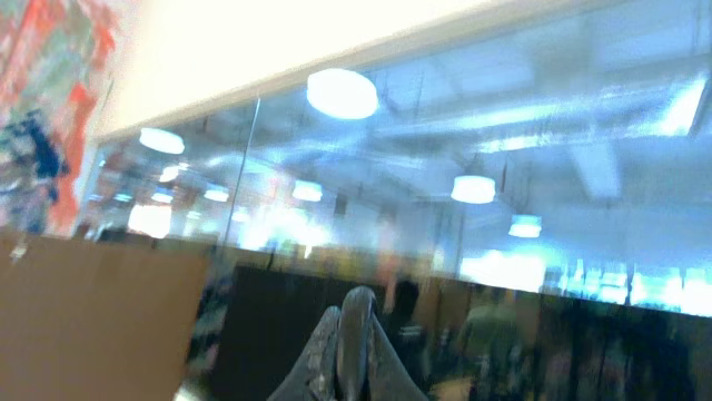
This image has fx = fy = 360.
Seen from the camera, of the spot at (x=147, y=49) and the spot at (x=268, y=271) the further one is the spot at (x=147, y=49).
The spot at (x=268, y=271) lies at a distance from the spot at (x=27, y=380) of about 1.8 feet.
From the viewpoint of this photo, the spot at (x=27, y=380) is 2.4 feet away.
